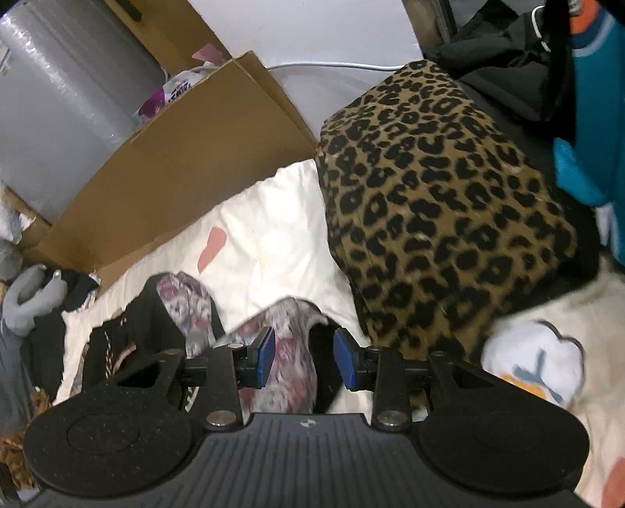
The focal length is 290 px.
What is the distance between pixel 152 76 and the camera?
0.565 meters

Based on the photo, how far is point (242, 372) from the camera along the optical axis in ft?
0.279

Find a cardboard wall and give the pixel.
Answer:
[188,163]

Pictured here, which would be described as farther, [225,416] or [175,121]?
[175,121]

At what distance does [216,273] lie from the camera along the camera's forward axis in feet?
1.319

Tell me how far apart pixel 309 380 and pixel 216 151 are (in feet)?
1.171

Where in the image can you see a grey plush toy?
[27,297]

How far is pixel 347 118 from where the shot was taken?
0.314m

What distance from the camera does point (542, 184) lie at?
0.176 m

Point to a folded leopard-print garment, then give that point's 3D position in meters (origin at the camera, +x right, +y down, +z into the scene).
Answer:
[441,218], at (0.096, -0.034, 0.195)

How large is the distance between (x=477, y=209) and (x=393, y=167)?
3.24 inches

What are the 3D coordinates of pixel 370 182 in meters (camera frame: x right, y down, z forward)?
(0.051, -0.070, 0.236)

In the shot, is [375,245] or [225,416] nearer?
[225,416]

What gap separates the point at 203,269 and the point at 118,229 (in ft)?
1.191

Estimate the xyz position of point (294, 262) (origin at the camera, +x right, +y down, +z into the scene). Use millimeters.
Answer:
(-18, -3, 329)

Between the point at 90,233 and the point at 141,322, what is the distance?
1.485 ft

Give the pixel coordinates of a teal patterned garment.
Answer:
(582,128)

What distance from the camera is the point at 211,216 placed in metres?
0.480

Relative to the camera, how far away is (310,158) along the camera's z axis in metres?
0.431

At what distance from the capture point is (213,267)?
16.28 inches

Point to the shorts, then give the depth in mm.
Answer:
[289,352], 236 mm

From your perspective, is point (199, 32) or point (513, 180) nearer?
point (513, 180)
